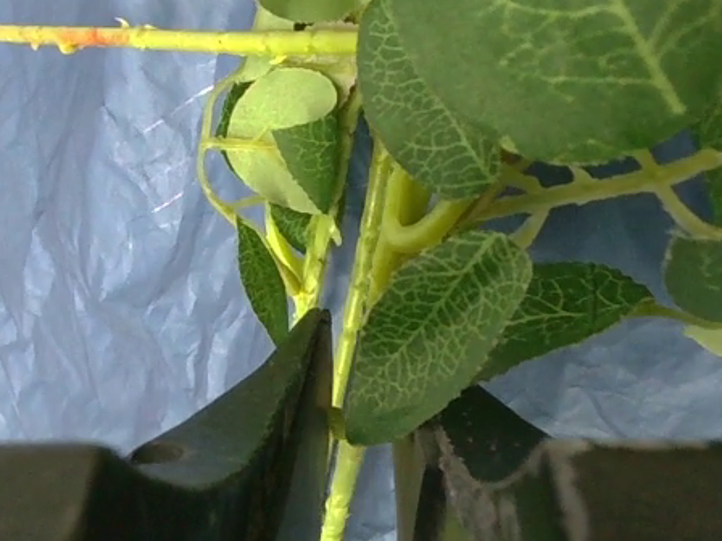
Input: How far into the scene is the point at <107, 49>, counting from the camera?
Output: 21.6 centimetres
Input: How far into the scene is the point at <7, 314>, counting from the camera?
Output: 30.8 centimetres
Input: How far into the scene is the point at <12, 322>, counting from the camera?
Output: 30.7 centimetres
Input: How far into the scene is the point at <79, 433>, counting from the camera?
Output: 29.8 centimetres
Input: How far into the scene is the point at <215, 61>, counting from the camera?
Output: 19.7 centimetres
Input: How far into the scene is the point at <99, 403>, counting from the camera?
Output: 28.3 centimetres
